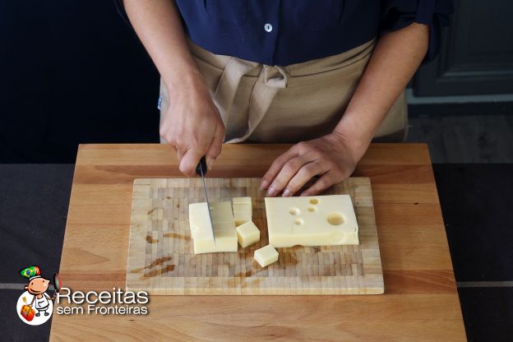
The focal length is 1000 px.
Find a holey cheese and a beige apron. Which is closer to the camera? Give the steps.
Holey cheese: pixel (311, 221), depth: about 149.0 cm
Beige apron: pixel (288, 97), depth: about 166.4 cm
Compare the depths: 149.0 < 166.4
Closer to the camera: holey cheese
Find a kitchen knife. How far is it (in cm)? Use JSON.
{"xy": [202, 173], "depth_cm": 154.4}
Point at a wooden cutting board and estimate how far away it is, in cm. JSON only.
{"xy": [240, 269], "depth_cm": 146.1}
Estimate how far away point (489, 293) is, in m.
1.564
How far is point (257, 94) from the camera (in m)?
1.654
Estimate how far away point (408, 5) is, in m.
1.548
